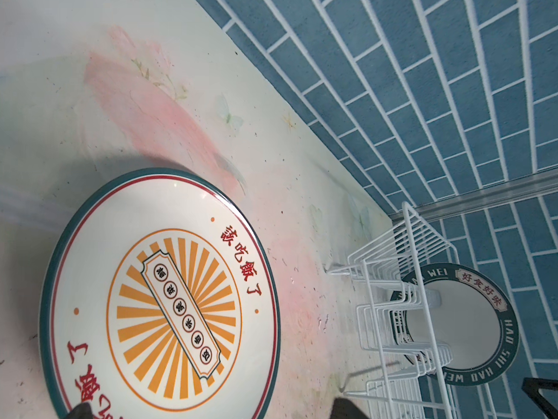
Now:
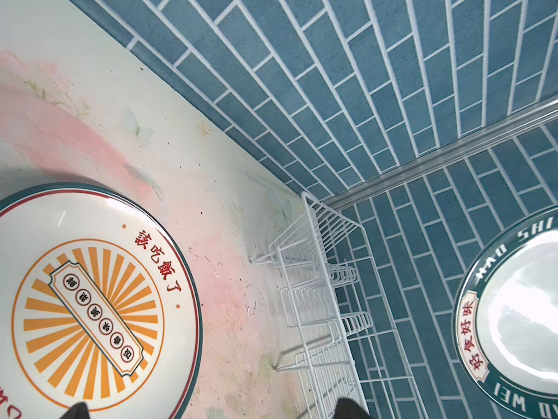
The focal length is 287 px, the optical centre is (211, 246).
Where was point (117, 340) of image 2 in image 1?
[197, 339]
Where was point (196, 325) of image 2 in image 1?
[275, 334]
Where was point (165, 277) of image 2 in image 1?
[246, 278]
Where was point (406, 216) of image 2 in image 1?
[508, 240]
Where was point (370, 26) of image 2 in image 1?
[514, 10]
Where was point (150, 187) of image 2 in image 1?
[235, 179]
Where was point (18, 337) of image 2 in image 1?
[112, 324]
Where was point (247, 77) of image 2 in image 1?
[345, 67]
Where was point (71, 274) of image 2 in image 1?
[161, 264]
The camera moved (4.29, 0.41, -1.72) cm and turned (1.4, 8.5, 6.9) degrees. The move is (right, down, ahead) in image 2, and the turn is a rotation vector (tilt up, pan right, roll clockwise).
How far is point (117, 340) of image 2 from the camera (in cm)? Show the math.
In image 1: (197, 339)
Lens distortion: small, but non-square pixels can throw off triangulation
Estimated depth ≈ 23.8 cm
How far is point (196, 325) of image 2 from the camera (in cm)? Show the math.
In image 1: (275, 334)
Lens distortion: small, but non-square pixels can throw off triangulation
Estimated depth ≈ 28.7 cm
